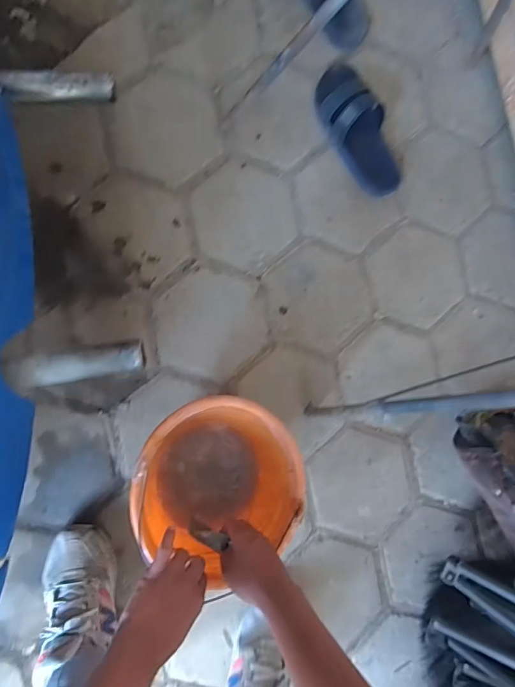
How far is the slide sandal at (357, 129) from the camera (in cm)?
76.8
